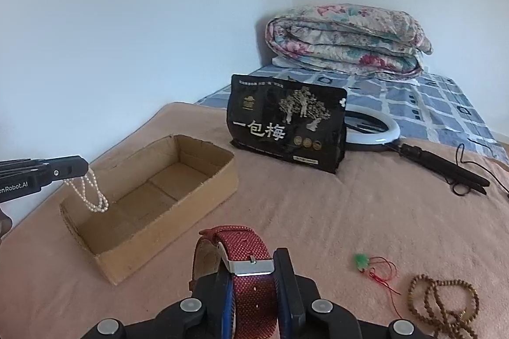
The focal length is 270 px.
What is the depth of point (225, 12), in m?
0.89
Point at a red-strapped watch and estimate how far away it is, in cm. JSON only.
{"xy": [244, 254], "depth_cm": 10.1}
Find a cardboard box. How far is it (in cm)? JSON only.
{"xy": [159, 189], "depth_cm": 45.9}
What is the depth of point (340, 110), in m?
0.43
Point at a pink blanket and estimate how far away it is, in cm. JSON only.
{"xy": [384, 205], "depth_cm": 39.5}
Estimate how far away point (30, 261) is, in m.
0.33
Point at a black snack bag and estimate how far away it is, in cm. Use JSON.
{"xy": [288, 120], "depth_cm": 48.7}
